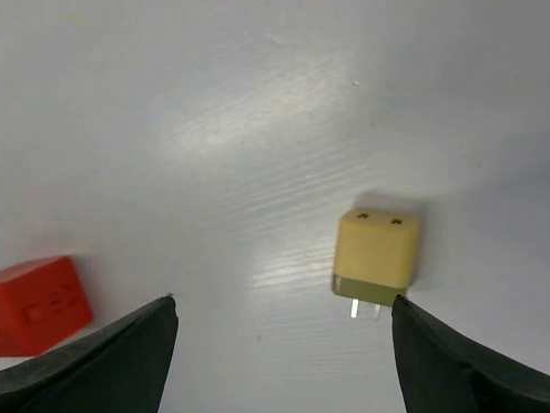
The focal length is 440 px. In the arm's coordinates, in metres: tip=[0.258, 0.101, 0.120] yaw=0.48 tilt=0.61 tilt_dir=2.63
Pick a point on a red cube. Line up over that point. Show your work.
Red cube: pixel (30, 305)
Where the gripper would land: (349, 230)
Gap right in the image ≈ -0.226 m
Gap up in the image ≈ -0.075 m
Image right, in the arm's axes = (cos(yaw), sin(yaw)) = (cos(0.48), sin(0.48)) = (0.887, 0.462)
Image up, in the arm's axes = (-sin(yaw), cos(yaw)) = (-0.462, 0.887)
Move = gap right × image right + gap up × image up = -0.226 × (0.887, 0.462) + (-0.075) × (-0.462, 0.887) = (-0.166, -0.171) m
New position = tip + move = (0.258, 0.101) + (-0.166, -0.171) = (0.092, -0.070) m
Length of the move = √((-0.166)² + (-0.171)²) = 0.238 m
Lined up before moving (within 0.02 m)? 0.238 ≥ 0.02, so no
